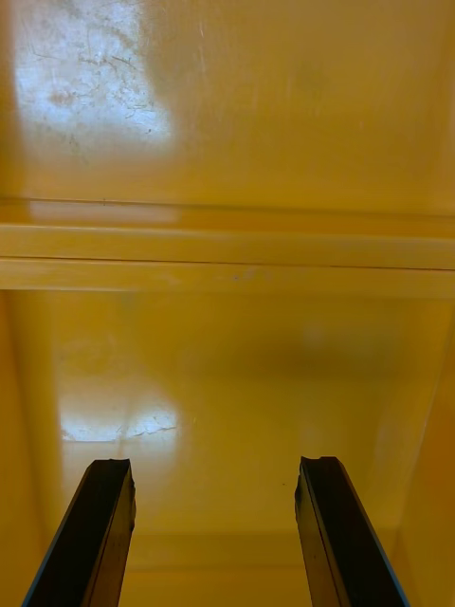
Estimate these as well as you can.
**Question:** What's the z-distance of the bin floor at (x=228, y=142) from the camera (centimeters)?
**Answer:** Roughly 21.5 centimeters.

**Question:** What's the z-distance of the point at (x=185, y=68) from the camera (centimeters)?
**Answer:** Roughly 20.2 centimeters.

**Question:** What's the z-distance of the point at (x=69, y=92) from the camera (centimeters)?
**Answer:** Roughly 20.4 centimeters.

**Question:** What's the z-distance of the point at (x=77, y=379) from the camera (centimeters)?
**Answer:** Roughly 26.0 centimeters.

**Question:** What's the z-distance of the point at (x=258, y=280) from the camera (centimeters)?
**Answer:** Roughly 17.5 centimeters.

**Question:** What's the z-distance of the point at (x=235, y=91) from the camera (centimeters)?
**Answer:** Roughly 20.7 centimeters.

